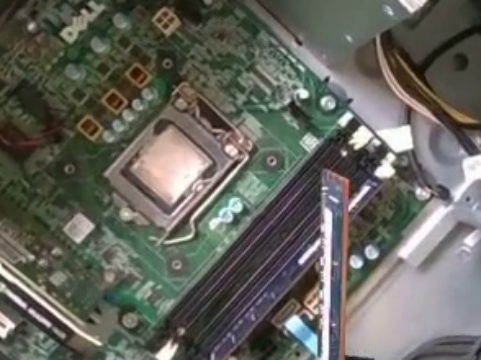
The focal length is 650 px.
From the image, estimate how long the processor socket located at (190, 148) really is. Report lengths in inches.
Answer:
2.6 inches.
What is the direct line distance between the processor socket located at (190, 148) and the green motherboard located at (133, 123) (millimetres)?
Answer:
33 millimetres.
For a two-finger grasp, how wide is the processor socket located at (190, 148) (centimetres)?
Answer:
4.8 centimetres.
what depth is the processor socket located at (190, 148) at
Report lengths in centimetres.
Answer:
34.0 centimetres.
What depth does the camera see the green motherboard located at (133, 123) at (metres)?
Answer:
0.340 metres.
